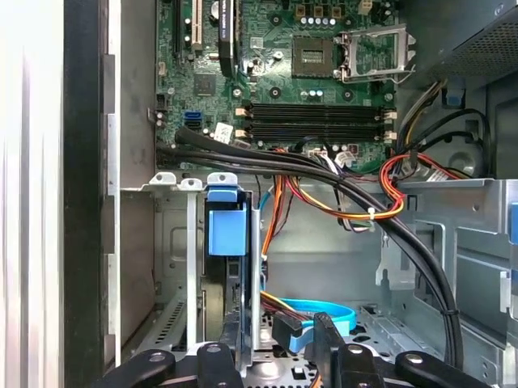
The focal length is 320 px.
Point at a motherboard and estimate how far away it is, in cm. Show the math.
Pixel: (248, 69)
Opposite edges: (156, 80), (393, 86)
Span in pixels = sqrt((393 - 156)^2 + (86 - 80)^2) = 237 px
True span ≈ 24.5 cm
Depth = focal length * true span / span in pixels = 320 * 24.5 / 237 = 33.1 cm
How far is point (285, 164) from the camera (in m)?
0.261
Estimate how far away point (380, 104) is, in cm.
33.4
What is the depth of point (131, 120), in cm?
26.4
